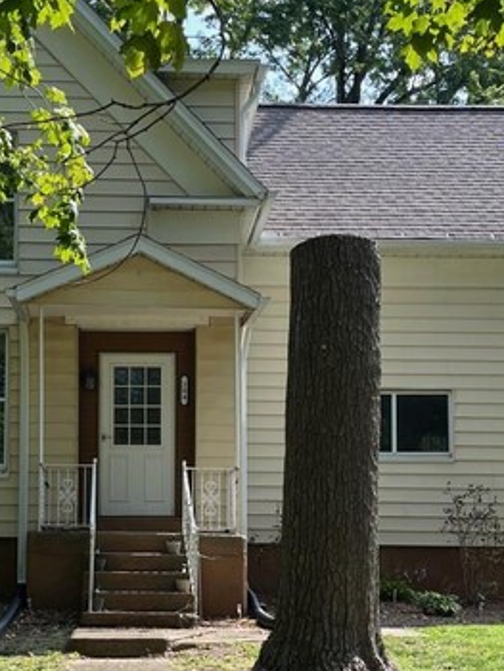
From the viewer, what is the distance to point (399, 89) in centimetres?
3230

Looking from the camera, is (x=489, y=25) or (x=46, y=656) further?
(x=46, y=656)

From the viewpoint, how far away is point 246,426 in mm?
13685

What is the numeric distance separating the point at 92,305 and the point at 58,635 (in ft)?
14.6

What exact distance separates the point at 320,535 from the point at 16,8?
13.8 ft

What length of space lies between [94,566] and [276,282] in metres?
5.23

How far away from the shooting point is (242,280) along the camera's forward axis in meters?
14.8

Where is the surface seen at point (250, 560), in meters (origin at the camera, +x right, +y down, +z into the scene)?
(-0.02, 3.05, 13.94)

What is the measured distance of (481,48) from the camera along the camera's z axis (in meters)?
6.04

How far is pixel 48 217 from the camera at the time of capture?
623cm

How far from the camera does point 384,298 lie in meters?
15.0

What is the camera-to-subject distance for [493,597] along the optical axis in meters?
14.6

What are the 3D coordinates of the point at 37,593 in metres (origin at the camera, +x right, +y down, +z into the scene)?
(-2.52, 3.02, 11.84)

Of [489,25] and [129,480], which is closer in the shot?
[489,25]

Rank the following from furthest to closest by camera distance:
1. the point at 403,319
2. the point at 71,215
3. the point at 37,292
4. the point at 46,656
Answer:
the point at 403,319 → the point at 37,292 → the point at 46,656 → the point at 71,215

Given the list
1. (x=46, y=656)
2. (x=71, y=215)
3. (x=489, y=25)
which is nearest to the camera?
(x=489, y=25)

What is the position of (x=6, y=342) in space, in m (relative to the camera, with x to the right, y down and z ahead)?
(-3.27, 0.09, 13.83)

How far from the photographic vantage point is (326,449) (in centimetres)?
781

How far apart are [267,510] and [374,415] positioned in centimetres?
658

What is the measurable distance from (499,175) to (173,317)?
6.79 m

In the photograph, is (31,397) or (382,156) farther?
(382,156)

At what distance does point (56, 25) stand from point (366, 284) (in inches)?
135

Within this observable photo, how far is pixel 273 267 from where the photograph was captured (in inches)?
594
